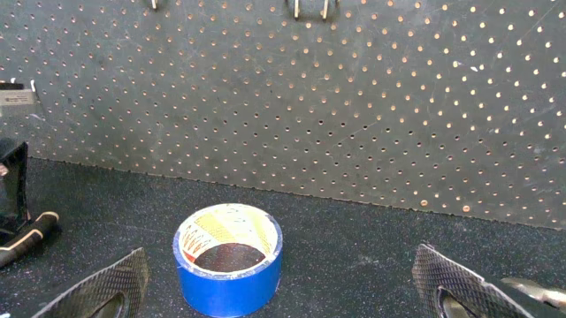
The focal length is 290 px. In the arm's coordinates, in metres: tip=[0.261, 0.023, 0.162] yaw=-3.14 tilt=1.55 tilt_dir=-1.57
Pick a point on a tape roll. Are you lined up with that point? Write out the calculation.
Tape roll: at (231, 260)
Where the gripper would land if lowered vertically: below the image
Gap right in the image ≈ -0.042 m
Gap up in the image ≈ 0.122 m
Image right, in the arm's axes = (cos(yaw), sin(yaw)) = (cos(-3.14), sin(-3.14)) = (-1.000, -0.002)
Image up, in the arm's axes = (-sin(yaw), cos(yaw)) = (0.002, -1.000)
Move = gap right * image right + gap up * image up = -0.042 * (-1.000, -0.002) + 0.122 * (0.002, -1.000) = (0.042, -0.122) m
Target = tip + move = (0.261, 0.023) + (0.042, -0.122) = (0.303, -0.099) m
Length of the move = sqrt(0.042^2 + (-0.122)^2) = 0.129 m
Lined up (within 0.02 m)? 0.129 >= 0.02, so no
